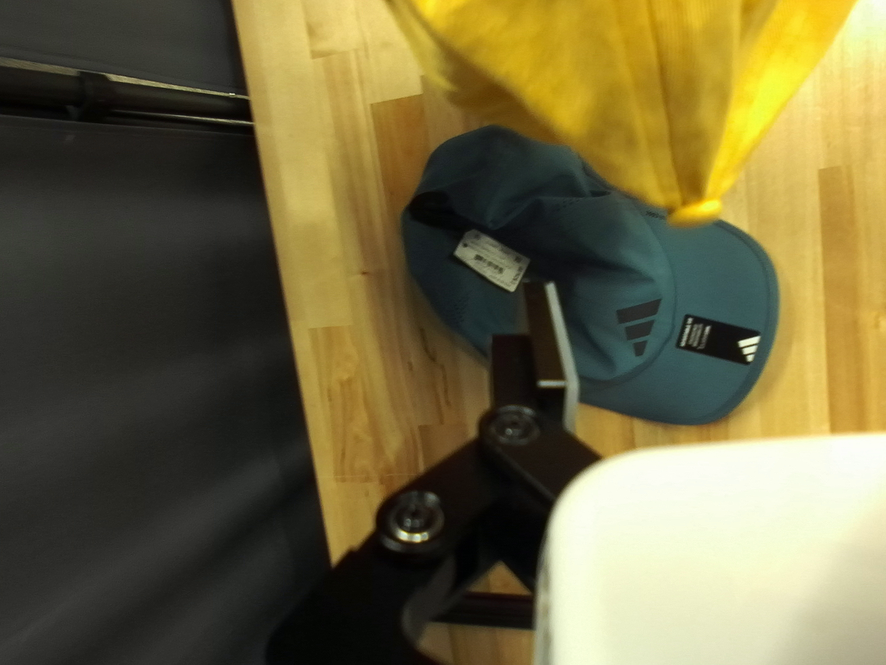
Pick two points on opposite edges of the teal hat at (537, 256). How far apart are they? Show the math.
Real size: about 26.7 cm
Edge pixels: (414, 198), (764, 363)
Size in pixels = sqrt((764 - 414)^2 + (363 - 198)^2) = 387 px
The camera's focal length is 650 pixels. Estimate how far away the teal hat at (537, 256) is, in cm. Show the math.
Distance from the camera = focal length * real size / size in pixels = 650 * 26.7 / 387 = 44.8 cm
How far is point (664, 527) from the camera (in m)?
0.069
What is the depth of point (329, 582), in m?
0.088
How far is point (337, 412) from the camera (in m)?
0.584
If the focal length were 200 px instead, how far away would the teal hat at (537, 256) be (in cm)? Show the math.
Distance from the camera = focal length * real size / size in pixels = 200 * 26.7 / 387 = 13.8 cm
